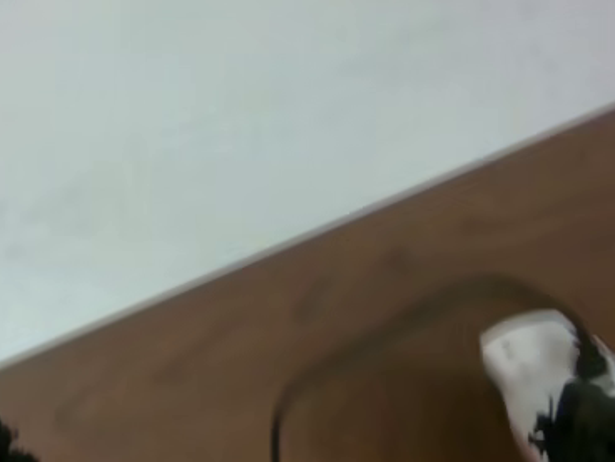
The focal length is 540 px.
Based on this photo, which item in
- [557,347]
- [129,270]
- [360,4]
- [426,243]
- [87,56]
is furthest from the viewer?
[129,270]

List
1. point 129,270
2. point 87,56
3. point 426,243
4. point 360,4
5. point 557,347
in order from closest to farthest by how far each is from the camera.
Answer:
point 557,347 → point 87,56 → point 360,4 → point 426,243 → point 129,270

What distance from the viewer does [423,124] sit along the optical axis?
52.9cm

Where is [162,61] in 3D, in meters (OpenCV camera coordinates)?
(-0.117, -0.137, 0.432)

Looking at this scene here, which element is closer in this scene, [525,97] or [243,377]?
[243,377]

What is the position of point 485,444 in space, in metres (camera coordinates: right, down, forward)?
(0.111, 0.134, 0.345)

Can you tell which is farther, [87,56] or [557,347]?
[87,56]

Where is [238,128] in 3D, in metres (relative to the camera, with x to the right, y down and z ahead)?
(-0.062, -0.091, 0.479)

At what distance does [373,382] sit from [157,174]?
258mm

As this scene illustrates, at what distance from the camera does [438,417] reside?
1.203 feet

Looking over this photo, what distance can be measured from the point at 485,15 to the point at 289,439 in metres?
0.388

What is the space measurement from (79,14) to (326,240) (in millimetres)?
292

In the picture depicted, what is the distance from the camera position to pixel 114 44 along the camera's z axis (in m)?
0.414

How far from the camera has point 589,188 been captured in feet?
1.570

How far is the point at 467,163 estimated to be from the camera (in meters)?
0.559

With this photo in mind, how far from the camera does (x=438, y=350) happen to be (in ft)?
1.330

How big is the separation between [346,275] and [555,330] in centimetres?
18.8

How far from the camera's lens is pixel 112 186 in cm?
47.6

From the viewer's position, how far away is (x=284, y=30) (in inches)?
17.54

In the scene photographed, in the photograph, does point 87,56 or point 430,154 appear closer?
point 87,56

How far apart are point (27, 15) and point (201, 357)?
30.7cm

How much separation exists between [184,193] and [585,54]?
39.9cm

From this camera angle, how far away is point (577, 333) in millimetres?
351
